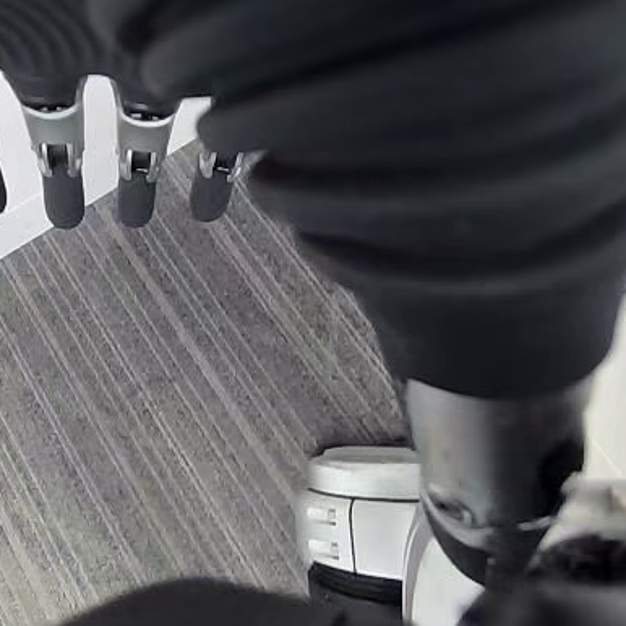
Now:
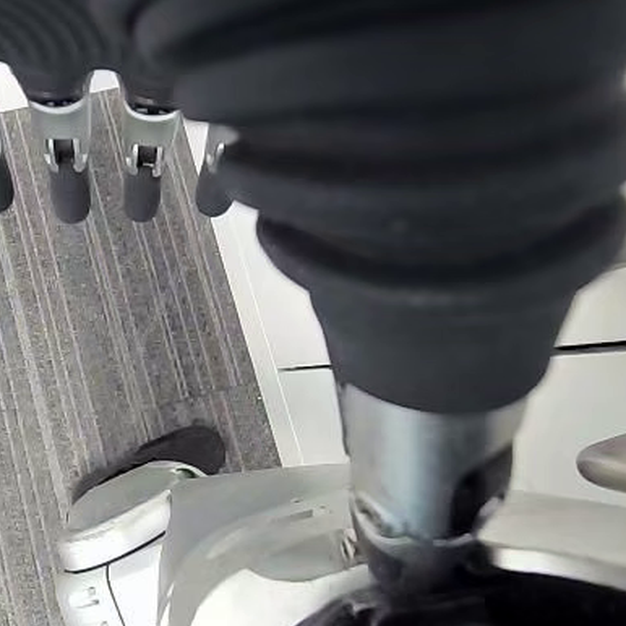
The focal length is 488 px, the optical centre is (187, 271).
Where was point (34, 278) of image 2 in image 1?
[203, 322]
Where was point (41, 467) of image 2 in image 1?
[280, 504]
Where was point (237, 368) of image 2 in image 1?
hidden
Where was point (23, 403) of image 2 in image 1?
[237, 445]
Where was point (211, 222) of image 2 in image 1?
hidden
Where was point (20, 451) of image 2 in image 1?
[252, 494]
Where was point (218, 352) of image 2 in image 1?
hidden
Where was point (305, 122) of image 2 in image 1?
on the gripper
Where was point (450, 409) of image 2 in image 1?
on the gripper
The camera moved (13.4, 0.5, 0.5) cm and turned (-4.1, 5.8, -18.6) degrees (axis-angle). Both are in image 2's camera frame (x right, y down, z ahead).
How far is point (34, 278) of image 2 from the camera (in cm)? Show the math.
Match in image 1: (203, 322)
Lens distortion: small
Corrected for the turn = (203, 322) rotated by (4.1, -5.8, 18.6) degrees = (143, 282)
Shift in x = 143 - 34 = 109 px
Pixels from centre = 143 - 187 = -44 px
Depth = (focal length * move right - pixels from centre * move ahead) / shift = (488 * 13.4 - (-44) * 0.5) / 109 = (6539.2 - (-22)) / 109 = 6561.2 / 109 = 60.2 cm
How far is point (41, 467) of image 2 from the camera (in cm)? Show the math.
Match in image 1: (280, 504)
Lens distortion: small
Corrected for the turn = (280, 504) rotated by (4.1, -5.8, 18.6) degrees = (158, 471)
Shift in x = 158 - 41 = 117 px
Pixels from centre = 158 - 187 = -29 px
Depth = (focal length * move right - pixels from centre * move ahead) / shift = (488 * 13.4 - (-29) * 0.5) / 117 = (6539.2 - (-14.5)) / 117 = 6553.7 / 117 = 56.0 cm
